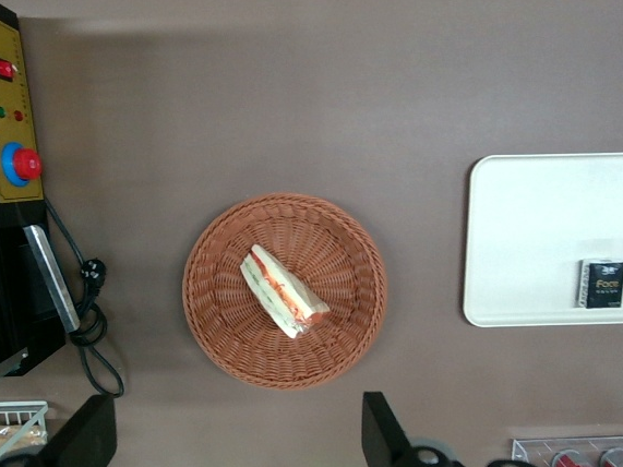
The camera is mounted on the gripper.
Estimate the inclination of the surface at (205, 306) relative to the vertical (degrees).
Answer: about 32°
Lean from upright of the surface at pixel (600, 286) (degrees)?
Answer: about 83°
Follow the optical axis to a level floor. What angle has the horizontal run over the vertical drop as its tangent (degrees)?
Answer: about 8°
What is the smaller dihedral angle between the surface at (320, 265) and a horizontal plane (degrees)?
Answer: about 3°
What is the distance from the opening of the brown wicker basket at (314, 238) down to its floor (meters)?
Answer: about 0.046 m
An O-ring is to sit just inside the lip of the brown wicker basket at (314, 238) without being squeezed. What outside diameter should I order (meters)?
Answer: about 0.278 m
